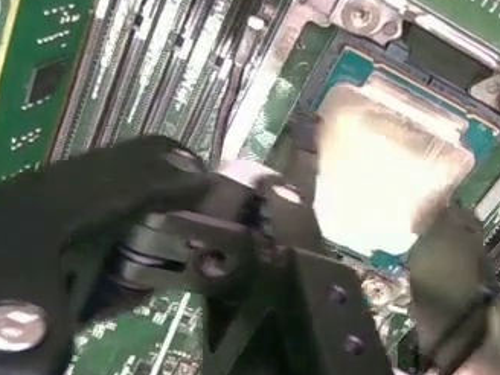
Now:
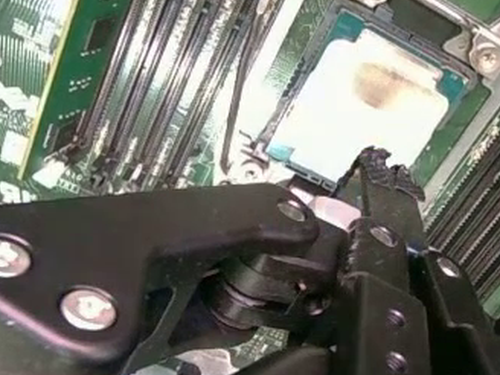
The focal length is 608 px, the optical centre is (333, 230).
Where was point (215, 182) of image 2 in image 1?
hidden
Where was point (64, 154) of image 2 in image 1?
hidden
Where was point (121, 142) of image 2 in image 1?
hidden
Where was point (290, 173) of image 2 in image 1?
hidden
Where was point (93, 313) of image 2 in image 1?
on the gripper
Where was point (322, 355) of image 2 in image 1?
on the gripper
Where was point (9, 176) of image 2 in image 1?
out of view
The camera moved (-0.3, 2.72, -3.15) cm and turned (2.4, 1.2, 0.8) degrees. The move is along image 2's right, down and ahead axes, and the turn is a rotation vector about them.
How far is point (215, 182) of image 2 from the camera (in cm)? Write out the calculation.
In image 1: hidden, so can't triangulate
Depth by eye ~ 20.7 cm
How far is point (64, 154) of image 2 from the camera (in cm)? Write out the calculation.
In image 1: hidden, so can't triangulate
Depth by eye ~ 18.9 cm
